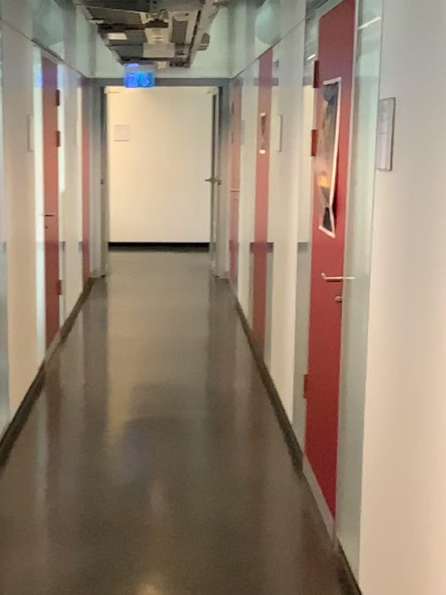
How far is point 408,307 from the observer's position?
9.69 ft

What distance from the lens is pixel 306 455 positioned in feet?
16.3

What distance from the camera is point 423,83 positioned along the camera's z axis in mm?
2866

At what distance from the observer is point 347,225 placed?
3905mm

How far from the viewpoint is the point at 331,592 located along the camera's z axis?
3.82 m

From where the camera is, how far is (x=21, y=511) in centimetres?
458

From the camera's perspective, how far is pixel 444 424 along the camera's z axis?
253cm
